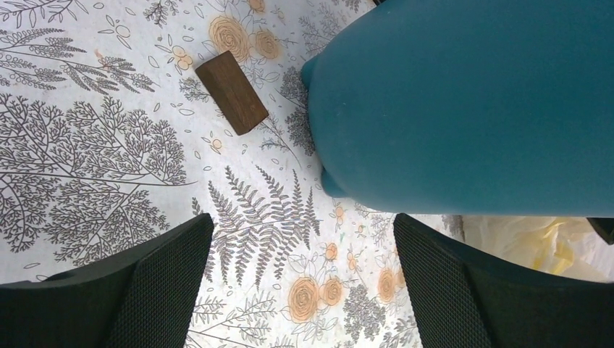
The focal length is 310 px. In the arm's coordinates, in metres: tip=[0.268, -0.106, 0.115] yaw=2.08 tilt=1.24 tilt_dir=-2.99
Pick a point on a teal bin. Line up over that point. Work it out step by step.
Teal bin: at (461, 87)
Where the gripper would land: (198, 225)
Offset right in the image ~ 0.085 m
Offset up in the image ~ 0.082 m
Image right, in the arm's axes = (cos(yaw), sin(yaw)) = (cos(2.08), sin(2.08)) = (-0.487, 0.873)
Image up, in the arm's axes = (-sin(yaw), cos(yaw)) = (-0.873, -0.487)
Move = offset right * image right + offset up * image up = 0.085 * (-0.487, 0.873) + 0.082 * (-0.873, -0.487) = (-0.113, 0.034) m
New position = tip + move = (0.268, -0.106) + (-0.113, 0.034) = (0.155, -0.072) m
Distance to move = sqrt((-0.113)**2 + 0.034**2) = 0.118 m
Already lined up (within 0.02 m)? 0.118 >= 0.02, so no
